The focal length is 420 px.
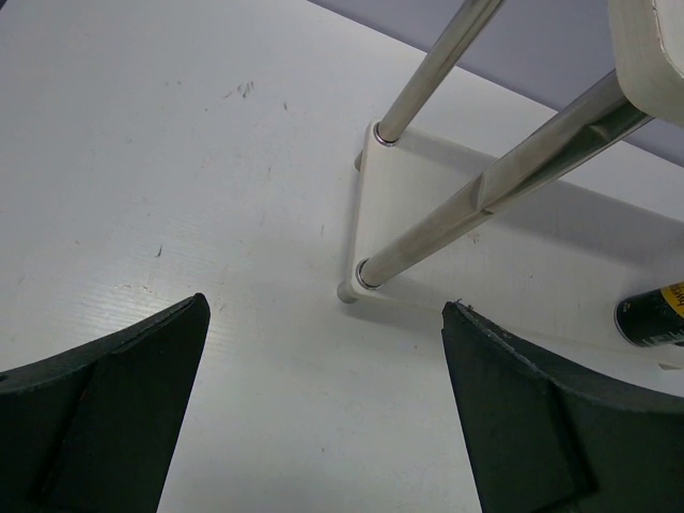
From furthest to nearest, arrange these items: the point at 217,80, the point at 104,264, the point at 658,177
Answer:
the point at 658,177 > the point at 217,80 > the point at 104,264

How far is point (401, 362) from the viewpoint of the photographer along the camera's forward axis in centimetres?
44.0

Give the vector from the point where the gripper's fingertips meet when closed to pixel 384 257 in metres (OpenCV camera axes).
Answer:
(0.041, -0.019, 0.188)

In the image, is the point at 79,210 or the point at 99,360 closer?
the point at 99,360

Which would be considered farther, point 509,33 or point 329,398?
point 509,33

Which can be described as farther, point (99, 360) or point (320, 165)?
point (320, 165)

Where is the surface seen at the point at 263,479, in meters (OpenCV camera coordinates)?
(-0.068, 0.194, 0.365)

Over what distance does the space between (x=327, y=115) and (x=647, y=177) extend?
0.54m

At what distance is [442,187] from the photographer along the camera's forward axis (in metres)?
0.44

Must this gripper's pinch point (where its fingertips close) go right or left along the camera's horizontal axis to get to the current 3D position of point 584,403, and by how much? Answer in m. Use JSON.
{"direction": "right", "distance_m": 0.042}

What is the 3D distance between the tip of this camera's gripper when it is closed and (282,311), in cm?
27.3

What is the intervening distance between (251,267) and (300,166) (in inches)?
5.19

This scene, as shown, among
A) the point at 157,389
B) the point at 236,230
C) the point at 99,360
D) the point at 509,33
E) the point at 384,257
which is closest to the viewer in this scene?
the point at 99,360

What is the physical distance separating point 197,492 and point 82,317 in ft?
0.58

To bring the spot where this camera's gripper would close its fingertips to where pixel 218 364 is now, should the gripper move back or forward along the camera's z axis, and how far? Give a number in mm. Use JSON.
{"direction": "forward", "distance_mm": 232}

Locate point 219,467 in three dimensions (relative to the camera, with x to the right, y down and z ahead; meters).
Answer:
(-0.104, 0.179, 0.357)

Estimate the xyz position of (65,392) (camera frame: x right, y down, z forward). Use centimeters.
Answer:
(-5.0, 2.4, 7.5)

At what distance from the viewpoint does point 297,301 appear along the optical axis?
423 millimetres

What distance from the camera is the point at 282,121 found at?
18.88 inches

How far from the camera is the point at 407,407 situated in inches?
16.81

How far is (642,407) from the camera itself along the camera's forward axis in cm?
5.1

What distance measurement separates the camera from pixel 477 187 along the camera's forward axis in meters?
0.23

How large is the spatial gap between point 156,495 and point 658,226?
64.4 cm

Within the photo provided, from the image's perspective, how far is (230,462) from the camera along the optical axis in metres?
0.36

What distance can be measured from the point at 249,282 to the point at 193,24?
31.3 centimetres

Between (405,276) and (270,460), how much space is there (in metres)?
0.21

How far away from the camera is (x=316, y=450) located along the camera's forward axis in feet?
1.27
